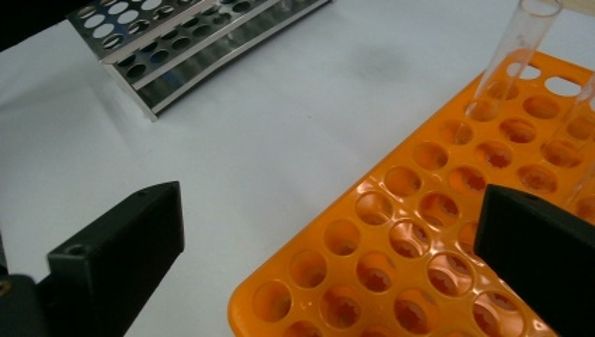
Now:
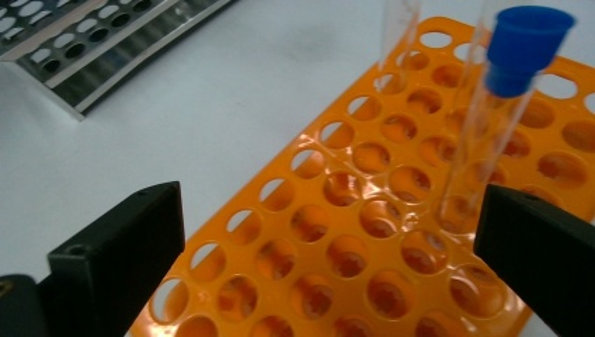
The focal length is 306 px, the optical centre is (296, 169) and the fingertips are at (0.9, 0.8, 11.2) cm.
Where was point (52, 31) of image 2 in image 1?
[146, 39]
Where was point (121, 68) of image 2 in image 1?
[195, 75]
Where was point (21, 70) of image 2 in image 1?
[116, 73]
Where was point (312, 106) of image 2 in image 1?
[383, 125]
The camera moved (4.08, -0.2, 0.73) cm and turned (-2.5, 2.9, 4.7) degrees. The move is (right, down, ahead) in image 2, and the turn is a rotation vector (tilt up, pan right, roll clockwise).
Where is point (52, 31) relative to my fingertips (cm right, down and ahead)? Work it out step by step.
Same point in image 1: (146, 39)
Lens distortion: small
Without the rotation = (146, 39) rotated by (2.5, -2.9, -4.7) degrees = (112, 33)
Disparity in x = 112 - 52 = 60 px
Pixels from centre = 112 - 296 = -184 px
Depth = (focal length * move right - pixels from centre * move ahead) / disparity = (306 * 4.08 - (-184) * 0.73) / 60 = (1248.48 - (-134.32)) / 60 = 1382.8 / 60 = 23.0 cm
Right of the camera: about -18.5 cm
Down from the camera: about -10.5 cm
Offset = (right, down, depth) - fingertips = (-18.5, -10.5, 23.0) - (0.9, 0.8, 11.2) = (-19.4, -11.3, 11.8) cm
Is that point where the fingertips would close? no
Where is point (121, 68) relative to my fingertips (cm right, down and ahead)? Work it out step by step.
Same point in image 1: (195, 75)
Lens distortion: small
Without the rotation = (195, 75) rotated by (2.5, -2.9, -4.7) degrees = (168, 68)
Disparity in x = 168 - 121 = 47 px
Pixels from centre = 168 - 296 = -128 px
Depth = (focal length * move right - pixels from centre * move ahead) / disparity = (306 * 4.08 - (-128) * 0.73) / 47 = (1248.48 - (-93.44)) / 47 = 1341.92 / 47 = 28.6 cm
Right of the camera: about -16.6 cm
Down from the camera: about -9.6 cm
Offset = (right, down, depth) - fingertips = (-16.6, -9.6, 28.6) - (0.9, 0.8, 11.2) = (-17.5, -10.4, 17.4) cm
Is that point where the fingertips would close? no
